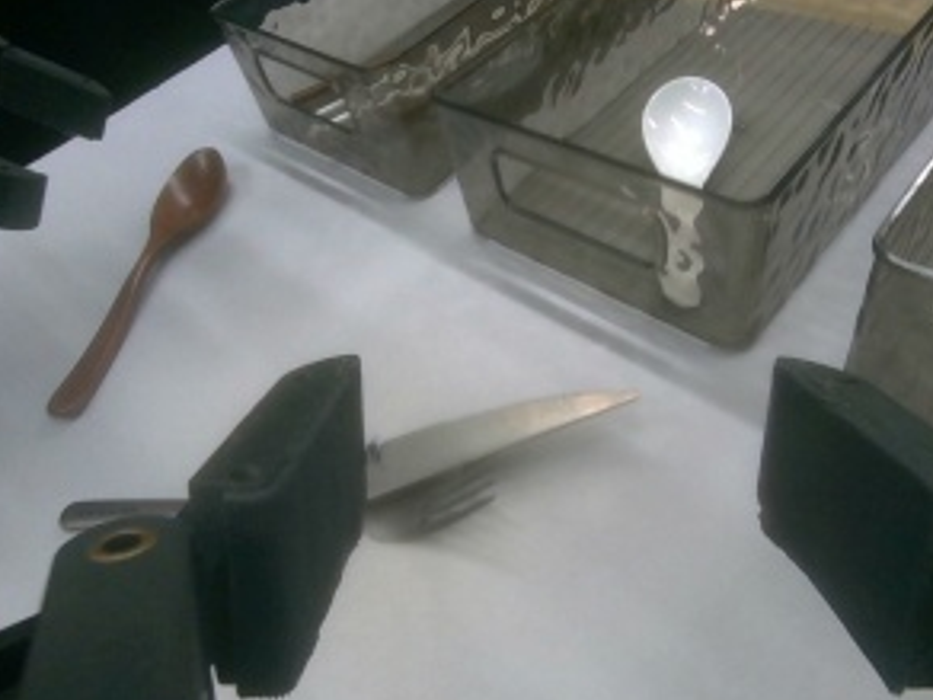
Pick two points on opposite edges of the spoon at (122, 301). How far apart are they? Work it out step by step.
Real size ≈ 16.8 cm
Edge pixels: (49, 411), (219, 156)
Size in pixels = √((219 - 49)² + (411 - 156)²) = 306 px
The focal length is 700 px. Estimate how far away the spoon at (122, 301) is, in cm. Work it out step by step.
Depth = focal length × real size / size in pixels = 700 × 16.8 / 306 = 38.4 cm
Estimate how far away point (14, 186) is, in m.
0.232
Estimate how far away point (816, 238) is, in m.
0.273
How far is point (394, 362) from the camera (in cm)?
30.5
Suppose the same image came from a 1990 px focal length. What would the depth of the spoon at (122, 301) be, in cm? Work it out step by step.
Depth = focal length × real size / size in pixels = 1990 × 16.8 / 306 = 109.3 cm
